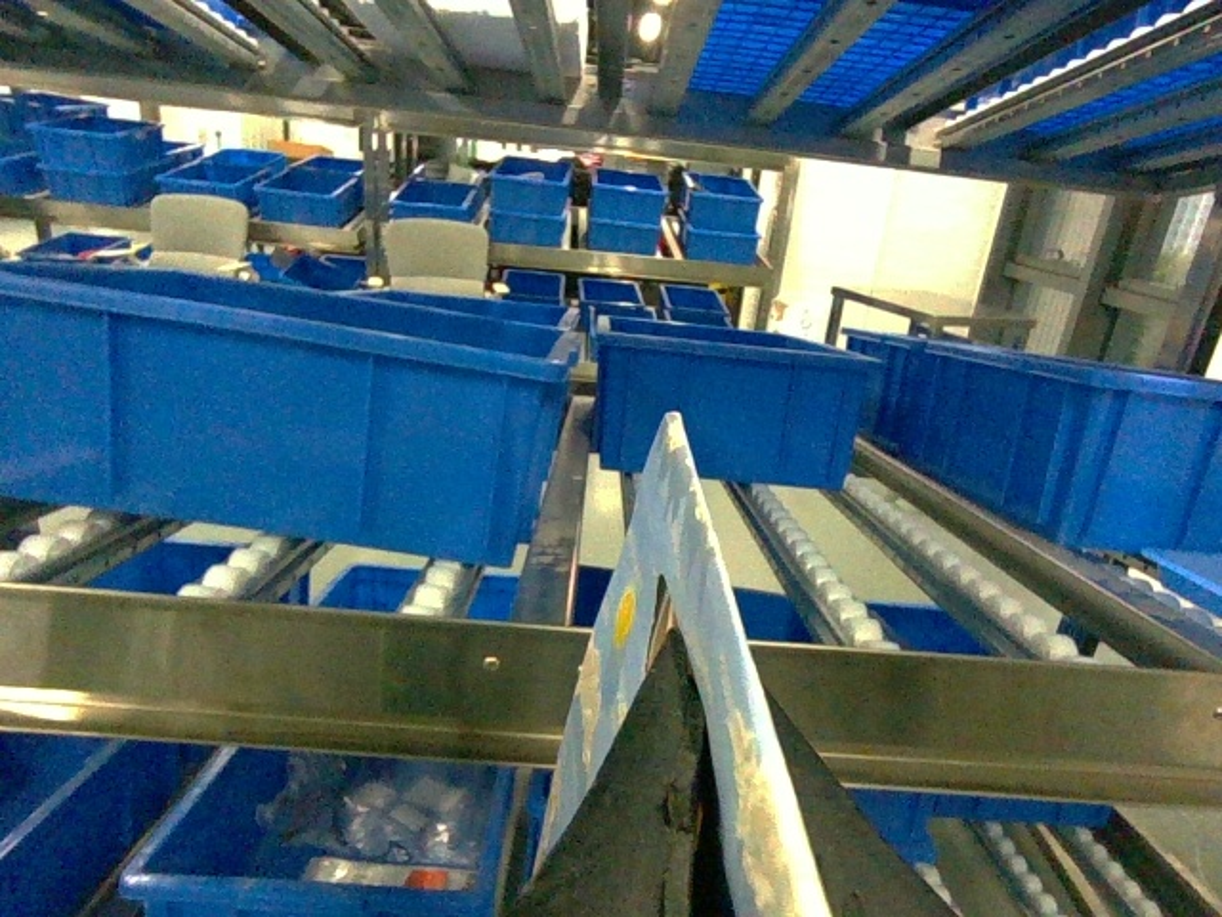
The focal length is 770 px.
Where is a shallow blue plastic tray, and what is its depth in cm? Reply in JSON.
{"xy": [787, 434], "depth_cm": 92.4}
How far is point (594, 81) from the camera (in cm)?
114.8
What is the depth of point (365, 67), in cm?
109.1
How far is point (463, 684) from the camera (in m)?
0.476
